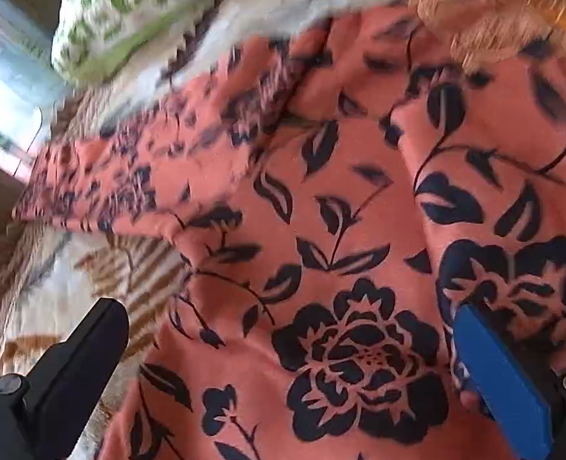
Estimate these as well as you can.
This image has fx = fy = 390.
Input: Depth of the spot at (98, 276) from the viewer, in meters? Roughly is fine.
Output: 0.28
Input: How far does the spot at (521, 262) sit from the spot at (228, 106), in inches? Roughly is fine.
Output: 8
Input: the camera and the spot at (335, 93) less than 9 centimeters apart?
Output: No
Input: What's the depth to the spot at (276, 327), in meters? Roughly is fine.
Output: 0.17
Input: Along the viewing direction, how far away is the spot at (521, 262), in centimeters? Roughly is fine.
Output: 11
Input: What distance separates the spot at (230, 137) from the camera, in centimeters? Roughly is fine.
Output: 23
